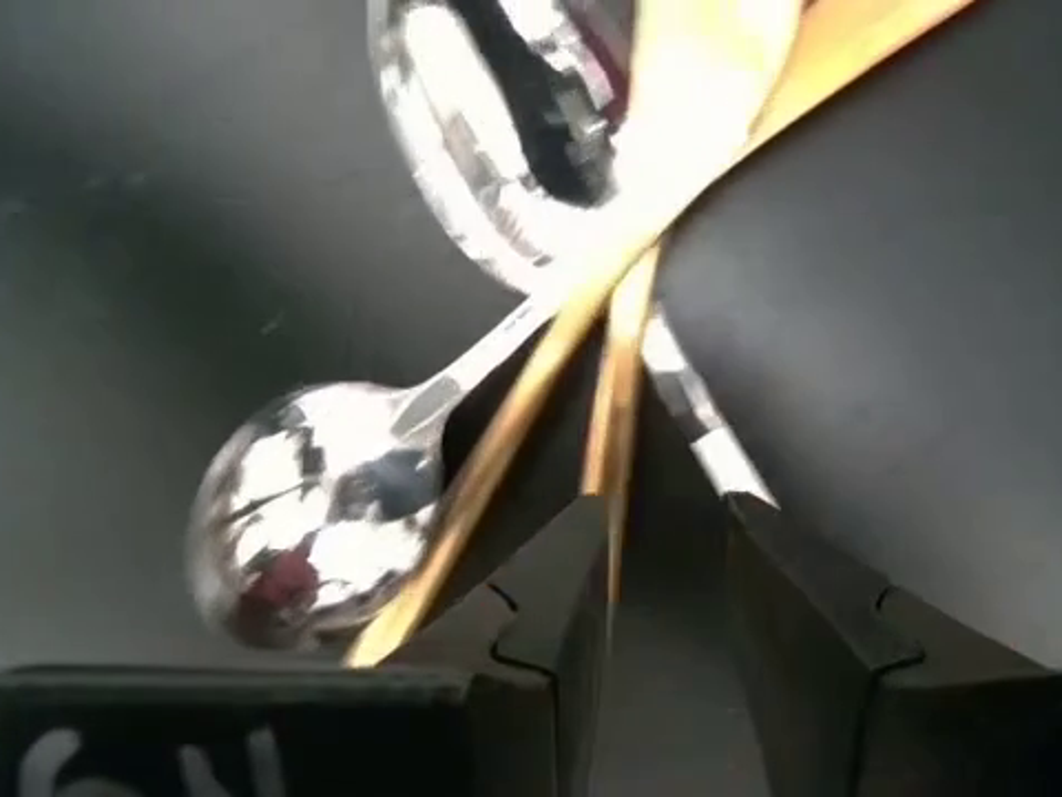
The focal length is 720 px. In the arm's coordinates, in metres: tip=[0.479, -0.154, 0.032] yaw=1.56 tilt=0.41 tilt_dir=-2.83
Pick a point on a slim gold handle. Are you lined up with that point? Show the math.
Slim gold handle: at (605, 452)
Spot straight below the gripper: (669, 505)
Gap right in the image: about -0.012 m
Gap up in the image: about 0.010 m
Image right, in the arm's axes = (cos(yaw), sin(yaw)) = (cos(1.56), sin(1.56)) = (0.011, 1.000)
Image up, in the arm's axes = (-sin(yaw), cos(yaw)) = (-1.000, 0.011)
Move = gap right * image right + gap up * image up = -0.012 * (0.011, 1.000) + 0.010 * (-1.000, 0.011) = (-0.010, -0.012) m
Target = tip + move = (0.479, -0.154) + (-0.010, -0.012) = (0.469, -0.166) m
Distance to move = sqrt((-0.010)^2 + (-0.012)^2) = 0.016 m
Lined up (within 0.02 m)? 0.016 < 0.02, so yes
